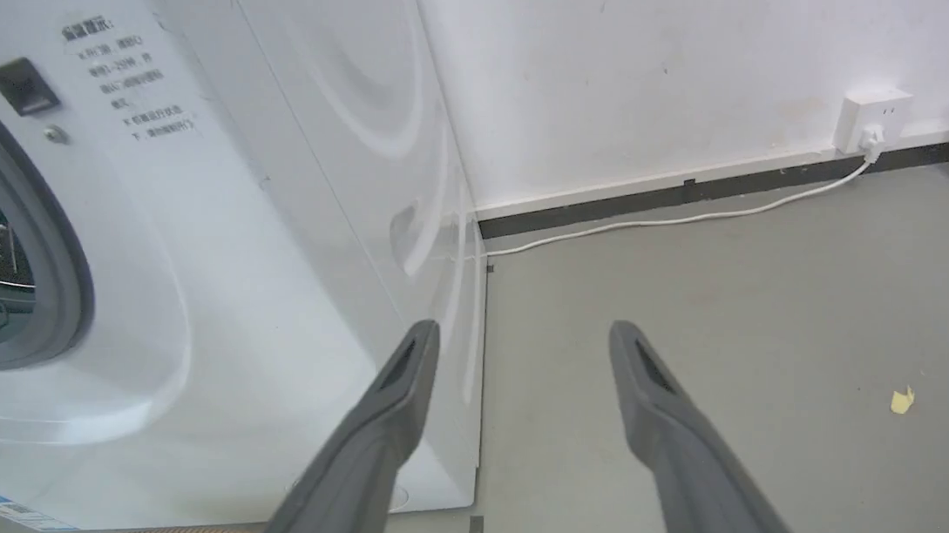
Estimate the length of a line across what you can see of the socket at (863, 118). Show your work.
Real span ~ 10.5 cm
Endpoints: (841, 113), (901, 129)
Span in pixels = sqrt((901 - 841)**2 + (129 - 113)**2) = 62 px
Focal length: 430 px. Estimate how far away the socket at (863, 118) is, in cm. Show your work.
Depth = focal length * real span / span in pixels = 430 * 10.5 / 62 = 72.8 cm
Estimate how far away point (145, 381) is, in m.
0.327
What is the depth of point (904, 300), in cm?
56.9
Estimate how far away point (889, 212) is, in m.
0.687
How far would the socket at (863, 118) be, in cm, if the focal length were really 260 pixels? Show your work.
Depth = focal length * real span / span in pixels = 260 * 10.5 / 62 = 44.0 cm
